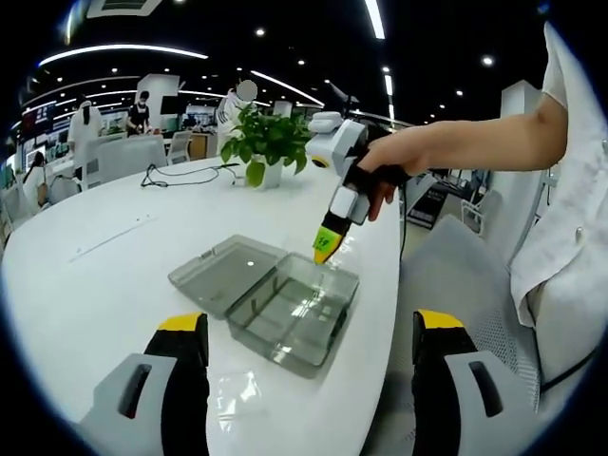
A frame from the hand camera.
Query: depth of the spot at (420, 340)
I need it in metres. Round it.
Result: approx. 0.08 metres
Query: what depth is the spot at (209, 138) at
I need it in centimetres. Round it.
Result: approx. 374 centimetres
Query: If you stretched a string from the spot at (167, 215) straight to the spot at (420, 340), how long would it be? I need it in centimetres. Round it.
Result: approx. 55 centimetres
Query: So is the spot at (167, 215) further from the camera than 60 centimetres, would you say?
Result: no
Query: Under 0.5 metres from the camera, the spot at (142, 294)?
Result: yes
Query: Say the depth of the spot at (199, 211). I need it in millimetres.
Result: approx. 478 millimetres
